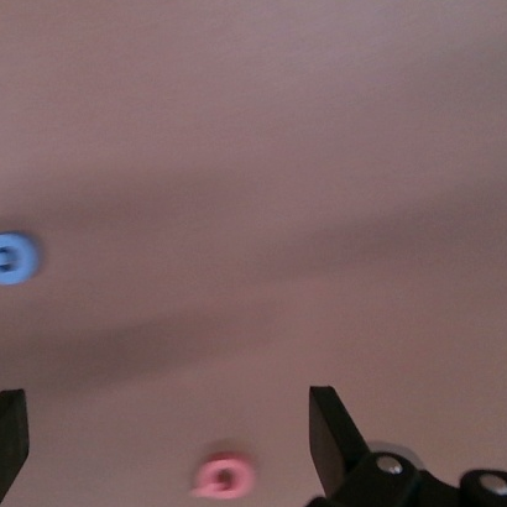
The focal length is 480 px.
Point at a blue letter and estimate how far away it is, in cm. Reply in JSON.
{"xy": [8, 257], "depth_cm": 28.1}
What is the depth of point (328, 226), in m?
0.282
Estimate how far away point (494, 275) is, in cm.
28.9
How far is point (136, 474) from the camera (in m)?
0.322
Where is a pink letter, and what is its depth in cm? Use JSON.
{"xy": [224, 476], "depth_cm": 32.2}
